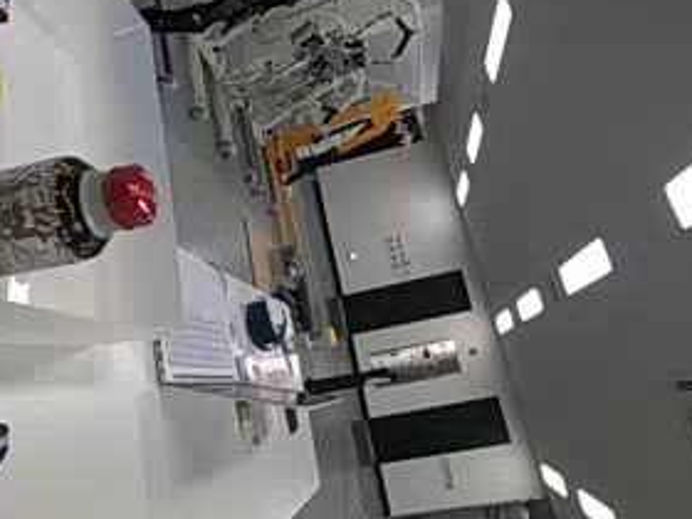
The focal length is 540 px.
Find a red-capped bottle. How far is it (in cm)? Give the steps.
Position in the image: (45, 211)
Opposite edges: (43, 160), (62, 265)
Apparent size = √((62 − 43)² + (265 − 160)²) = 107 px
True size ≈ 6.1 cm
Depth = focal length × true size ÷ apparent size = 540 × 6.1 ÷ 107 = 30.8 cm
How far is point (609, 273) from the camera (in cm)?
408.5
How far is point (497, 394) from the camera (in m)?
8.100
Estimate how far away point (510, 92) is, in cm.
540.5
